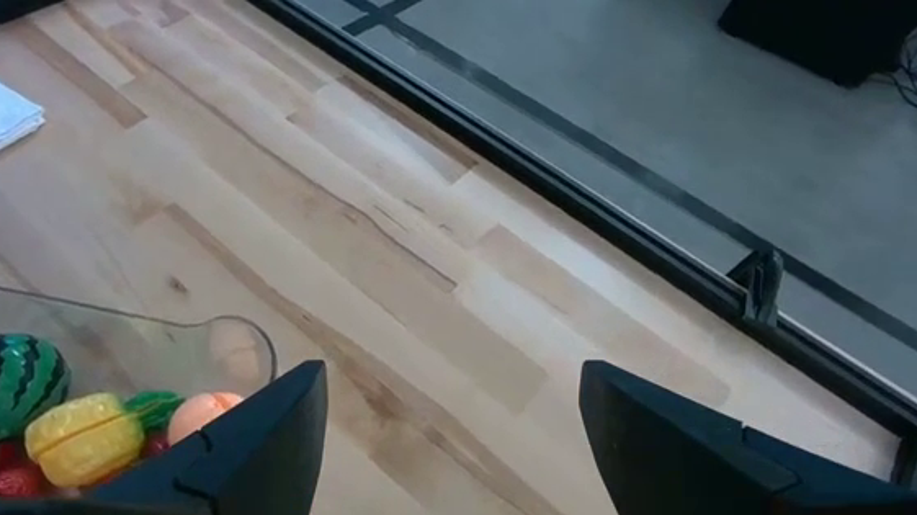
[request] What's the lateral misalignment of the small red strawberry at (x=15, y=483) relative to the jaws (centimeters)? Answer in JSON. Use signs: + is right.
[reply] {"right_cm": -22.9}
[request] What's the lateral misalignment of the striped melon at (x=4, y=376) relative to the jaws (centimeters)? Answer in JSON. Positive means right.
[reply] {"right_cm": -23.7}
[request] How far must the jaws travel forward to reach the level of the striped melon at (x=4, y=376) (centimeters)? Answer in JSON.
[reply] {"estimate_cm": 15.7}
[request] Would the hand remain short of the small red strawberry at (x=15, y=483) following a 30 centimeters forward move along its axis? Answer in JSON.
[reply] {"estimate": false}
